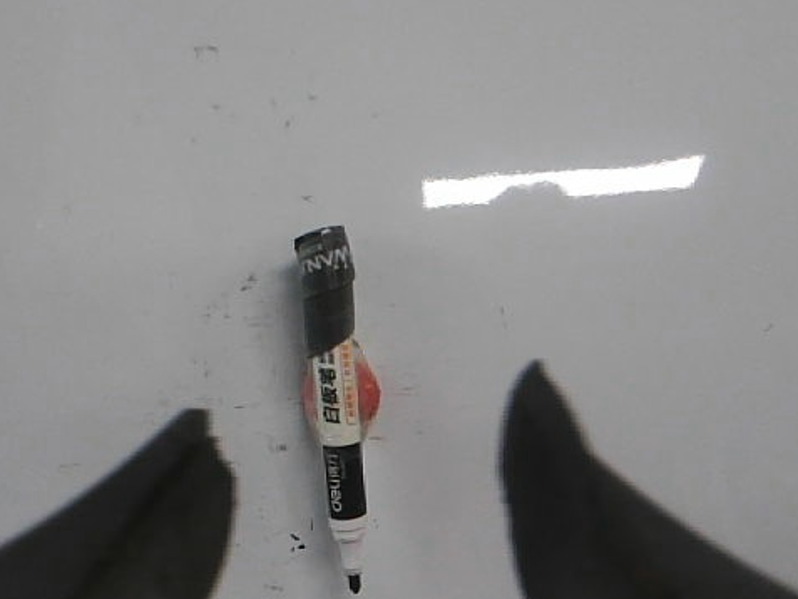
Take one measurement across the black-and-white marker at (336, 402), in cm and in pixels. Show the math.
Real size ≈ 14.2 cm
Edge pixels: (322, 228), (351, 589)
Apparent size = √((351 − 322)² + (589 − 228)²) = 362 px
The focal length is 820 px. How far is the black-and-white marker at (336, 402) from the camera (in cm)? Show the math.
Distance = focal length × real size / apparent size = 820 × 14.2 / 362 = 32.2 cm
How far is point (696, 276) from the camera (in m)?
0.328
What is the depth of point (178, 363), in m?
0.332
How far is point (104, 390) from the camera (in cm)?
33.3
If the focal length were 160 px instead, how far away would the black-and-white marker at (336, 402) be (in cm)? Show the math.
Distance = focal length × real size / apparent size = 160 × 14.2 / 362 = 6.3 cm
